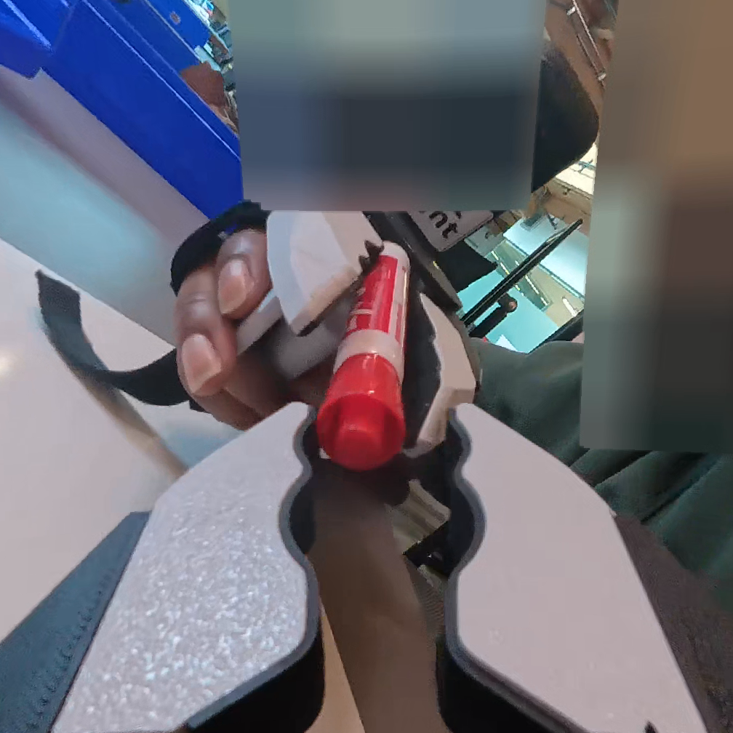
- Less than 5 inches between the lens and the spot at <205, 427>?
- No.
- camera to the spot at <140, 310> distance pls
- 14.0 inches.
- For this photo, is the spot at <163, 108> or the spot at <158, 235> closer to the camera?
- The spot at <158, 235>.
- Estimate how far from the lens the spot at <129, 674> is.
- 2.5 inches.
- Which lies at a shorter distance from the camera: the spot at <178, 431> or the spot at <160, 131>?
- The spot at <178, 431>.
